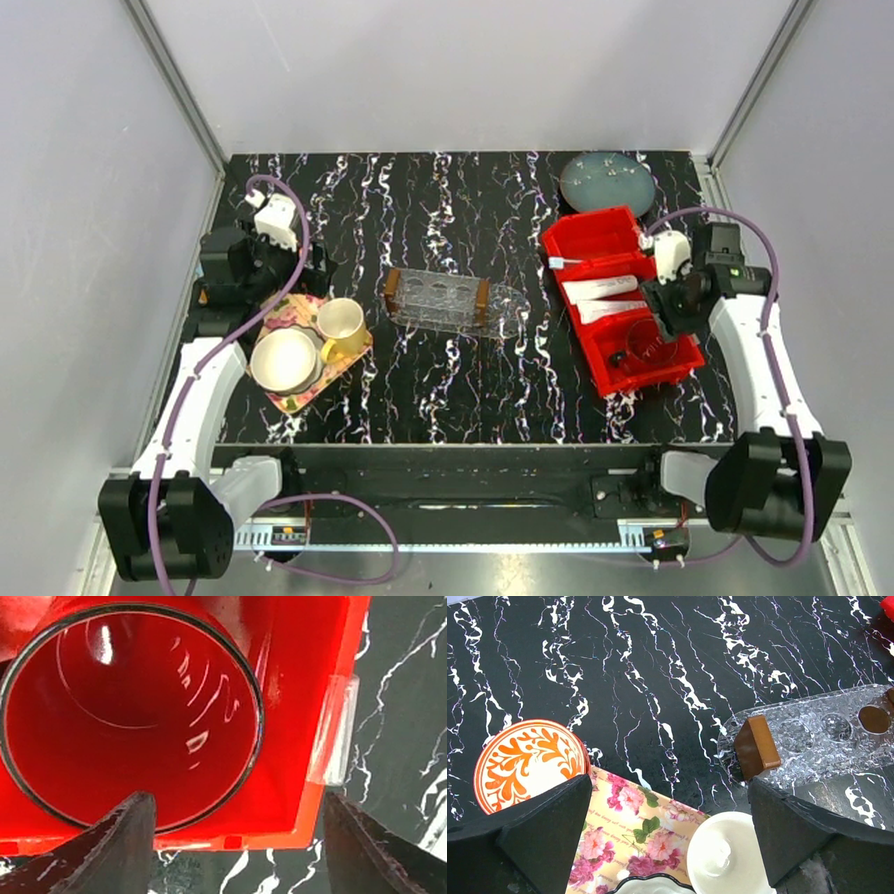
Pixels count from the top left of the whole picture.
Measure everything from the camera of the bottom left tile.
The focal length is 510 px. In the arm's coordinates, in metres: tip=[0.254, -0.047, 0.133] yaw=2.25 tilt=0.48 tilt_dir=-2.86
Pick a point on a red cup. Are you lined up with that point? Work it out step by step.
Red cup: pixel (131, 719)
Spot straight below the gripper: (199, 688)
Offset right in the picture ≈ -0.033 m
Offset up in the picture ≈ -0.017 m
Picture right, in the arm's axes = (cos(yaw), sin(yaw)) = (cos(2.25), sin(2.25)) = (-0.628, 0.778)
Picture up, in the arm's axes = (-sin(yaw), cos(yaw)) = (-0.778, -0.628)
Move = offset right × picture right + offset up × picture up = -0.033 × (-0.628, 0.778) + (-0.017) × (-0.778, -0.628) = (0.034, -0.015) m
Goal = tip + move = (0.254, -0.047) + (0.034, -0.015) = (0.288, -0.062) m
Distance to move = √(0.034² + (-0.015)²) = 0.037 m
Lined up (within 0.02 m)? 0.037 ≥ 0.02, so no
